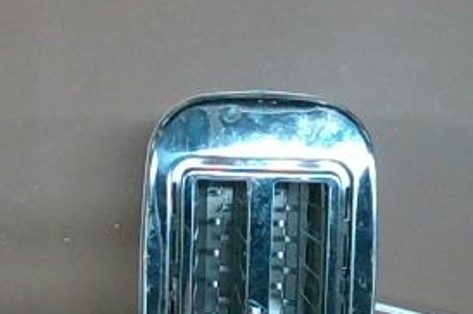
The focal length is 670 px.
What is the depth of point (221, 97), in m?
0.437
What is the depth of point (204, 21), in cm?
60.8
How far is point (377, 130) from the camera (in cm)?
61.1
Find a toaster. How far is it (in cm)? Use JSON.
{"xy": [261, 270], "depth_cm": 44.1}
